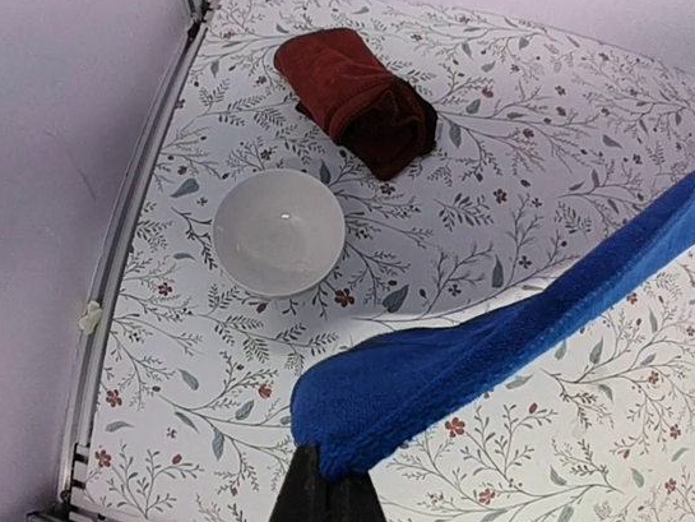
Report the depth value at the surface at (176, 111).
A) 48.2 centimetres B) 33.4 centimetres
A) 48.2 centimetres
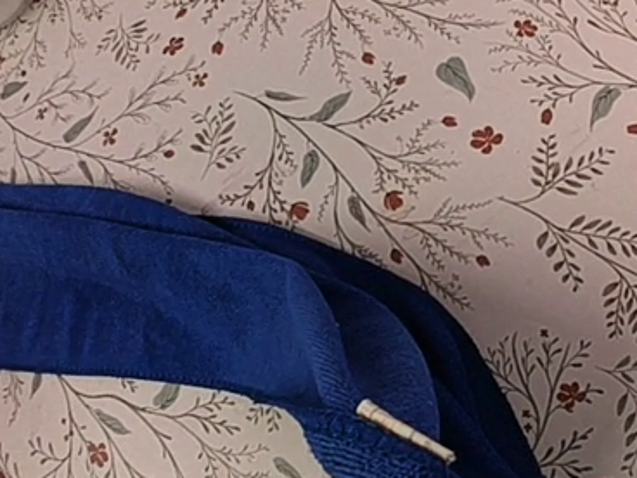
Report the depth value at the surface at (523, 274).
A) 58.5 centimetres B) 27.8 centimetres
B) 27.8 centimetres
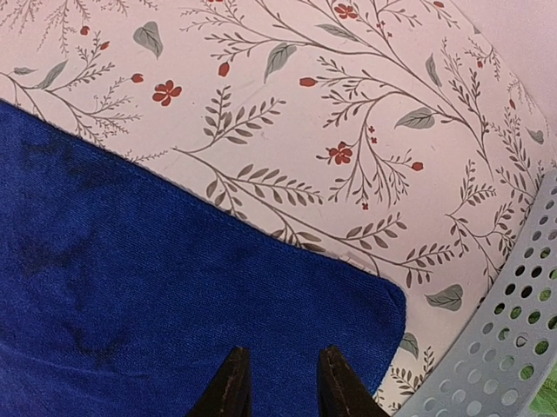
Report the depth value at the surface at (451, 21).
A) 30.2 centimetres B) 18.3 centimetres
B) 18.3 centimetres
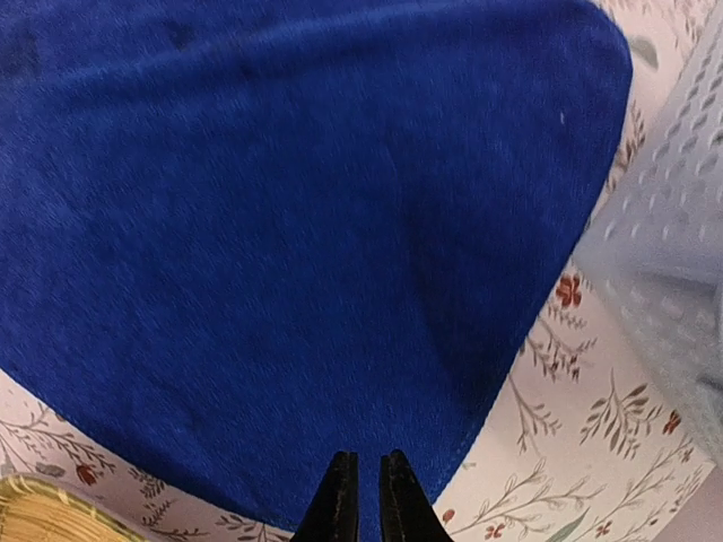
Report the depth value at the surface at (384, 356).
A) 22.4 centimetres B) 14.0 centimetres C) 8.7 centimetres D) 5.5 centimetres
B) 14.0 centimetres
